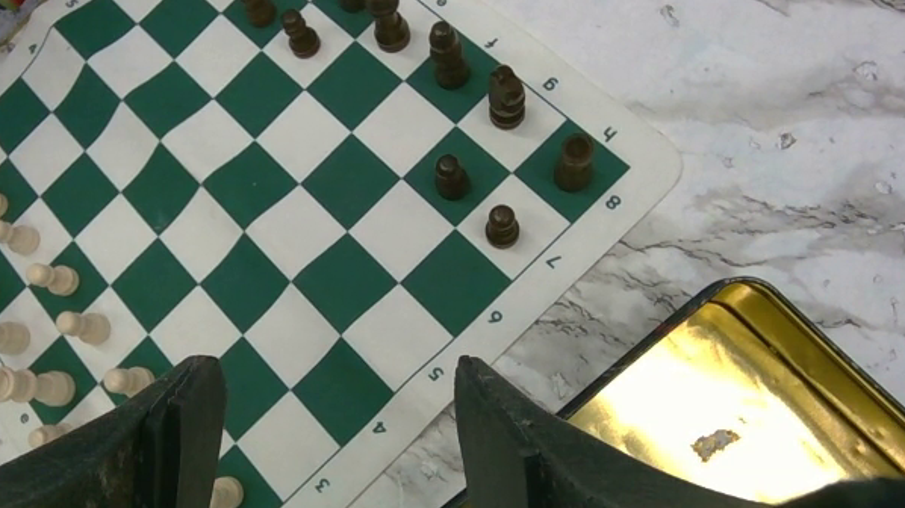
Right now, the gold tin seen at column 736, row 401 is 19.8 cm from the gripper tips.
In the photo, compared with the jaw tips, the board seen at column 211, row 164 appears higher.
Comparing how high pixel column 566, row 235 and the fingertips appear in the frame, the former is higher.
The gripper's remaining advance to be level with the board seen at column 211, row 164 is 19.3 cm.
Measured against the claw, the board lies left.
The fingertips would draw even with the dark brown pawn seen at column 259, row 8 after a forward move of 25.7 cm.
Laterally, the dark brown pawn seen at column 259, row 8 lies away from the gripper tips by 4.7 cm to the left.
